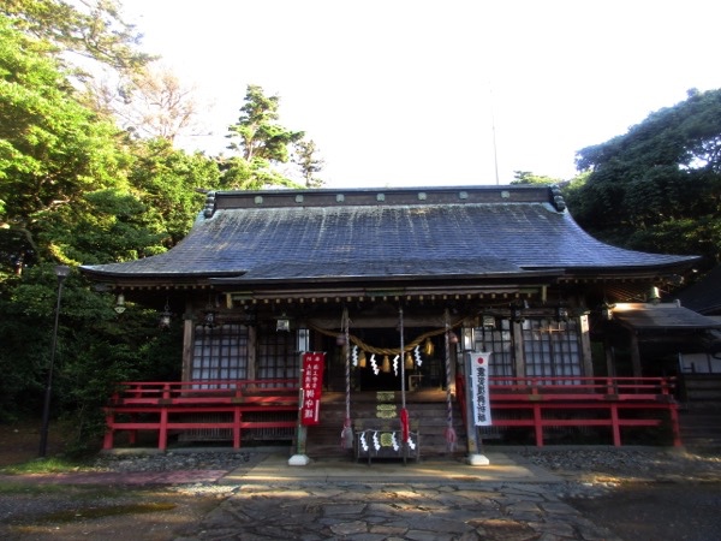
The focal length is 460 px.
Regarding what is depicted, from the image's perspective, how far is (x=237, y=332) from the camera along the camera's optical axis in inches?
505

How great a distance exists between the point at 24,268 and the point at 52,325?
2.61 meters

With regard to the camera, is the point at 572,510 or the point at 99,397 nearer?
the point at 572,510

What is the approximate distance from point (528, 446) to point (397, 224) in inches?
307

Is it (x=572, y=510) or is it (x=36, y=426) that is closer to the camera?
(x=572, y=510)

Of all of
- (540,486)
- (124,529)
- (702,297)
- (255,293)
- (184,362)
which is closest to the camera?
(124,529)

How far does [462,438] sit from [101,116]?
26298 mm

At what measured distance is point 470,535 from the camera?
18.8 ft

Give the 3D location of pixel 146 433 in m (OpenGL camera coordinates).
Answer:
(-6.47, -4.91, -13.91)

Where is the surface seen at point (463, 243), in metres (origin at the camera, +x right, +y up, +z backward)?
(3.09, 0.81, -13.89)

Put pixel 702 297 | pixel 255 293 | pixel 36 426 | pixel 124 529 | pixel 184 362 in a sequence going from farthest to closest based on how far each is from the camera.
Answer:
1. pixel 702 297
2. pixel 36 426
3. pixel 184 362
4. pixel 255 293
5. pixel 124 529

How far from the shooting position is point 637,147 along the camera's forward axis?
26.1 meters

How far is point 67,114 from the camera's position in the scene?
17.0 m

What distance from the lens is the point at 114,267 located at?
12328 millimetres

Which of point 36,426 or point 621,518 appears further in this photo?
point 36,426

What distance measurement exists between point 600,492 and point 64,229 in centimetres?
1843

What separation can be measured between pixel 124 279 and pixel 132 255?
23.3 feet

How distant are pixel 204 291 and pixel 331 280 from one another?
4.94 meters

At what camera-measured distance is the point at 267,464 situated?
31.5 ft

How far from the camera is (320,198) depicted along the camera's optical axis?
1694 centimetres

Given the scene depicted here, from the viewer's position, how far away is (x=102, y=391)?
10.6 meters

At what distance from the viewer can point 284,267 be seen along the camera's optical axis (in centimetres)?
1083

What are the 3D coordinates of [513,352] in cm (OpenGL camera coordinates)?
(414, -223, -1248)
